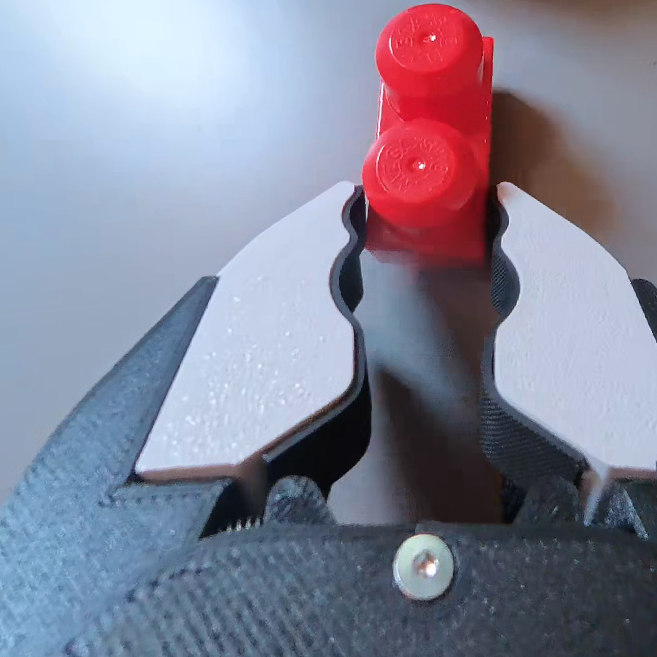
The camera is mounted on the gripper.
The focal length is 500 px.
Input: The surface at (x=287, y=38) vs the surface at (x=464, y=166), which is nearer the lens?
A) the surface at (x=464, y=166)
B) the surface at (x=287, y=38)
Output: A
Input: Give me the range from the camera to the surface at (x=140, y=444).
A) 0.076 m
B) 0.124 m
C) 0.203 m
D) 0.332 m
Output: A
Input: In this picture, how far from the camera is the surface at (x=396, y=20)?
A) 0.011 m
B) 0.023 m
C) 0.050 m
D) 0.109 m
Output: D
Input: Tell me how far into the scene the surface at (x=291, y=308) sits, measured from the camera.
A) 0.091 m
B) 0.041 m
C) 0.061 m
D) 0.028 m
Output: A
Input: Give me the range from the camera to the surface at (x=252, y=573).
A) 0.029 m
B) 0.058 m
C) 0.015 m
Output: B
